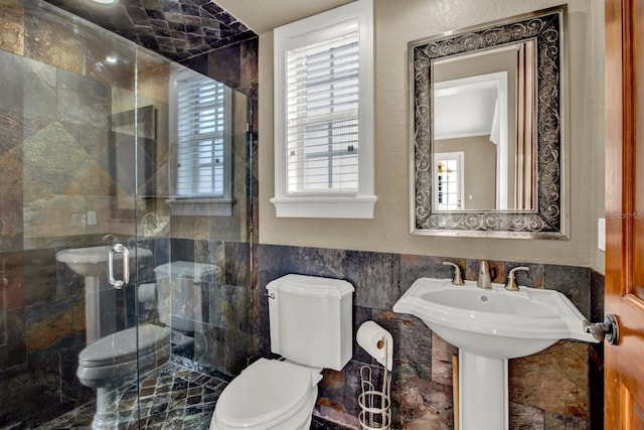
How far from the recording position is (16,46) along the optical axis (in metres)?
1.55

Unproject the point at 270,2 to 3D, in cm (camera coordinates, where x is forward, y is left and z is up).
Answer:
(166, 29, 118)

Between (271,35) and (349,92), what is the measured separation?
0.72m

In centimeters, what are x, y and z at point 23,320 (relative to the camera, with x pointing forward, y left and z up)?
(156, 155, -55)

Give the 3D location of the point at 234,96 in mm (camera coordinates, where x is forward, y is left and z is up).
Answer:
(2055, 597, 814)

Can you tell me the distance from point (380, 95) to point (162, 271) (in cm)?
188

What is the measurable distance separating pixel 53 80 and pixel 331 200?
169cm

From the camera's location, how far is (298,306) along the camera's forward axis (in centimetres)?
160

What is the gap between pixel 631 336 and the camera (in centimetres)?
60

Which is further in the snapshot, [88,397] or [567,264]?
[88,397]

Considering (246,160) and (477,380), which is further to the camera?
(246,160)

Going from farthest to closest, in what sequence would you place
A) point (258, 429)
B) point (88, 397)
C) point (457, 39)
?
point (88, 397) > point (457, 39) > point (258, 429)

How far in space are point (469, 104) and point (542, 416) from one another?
1.43m

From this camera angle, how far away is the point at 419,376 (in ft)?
4.93

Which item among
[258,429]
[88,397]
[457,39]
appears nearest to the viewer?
[258,429]

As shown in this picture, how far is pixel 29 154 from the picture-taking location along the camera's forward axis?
1.56m

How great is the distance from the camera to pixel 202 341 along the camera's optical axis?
2076mm

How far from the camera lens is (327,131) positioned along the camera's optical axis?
1760mm

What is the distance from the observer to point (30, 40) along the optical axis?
160cm

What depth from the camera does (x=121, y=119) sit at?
1906mm

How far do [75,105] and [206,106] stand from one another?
0.72m

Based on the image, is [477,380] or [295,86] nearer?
[477,380]

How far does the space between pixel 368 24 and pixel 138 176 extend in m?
1.71
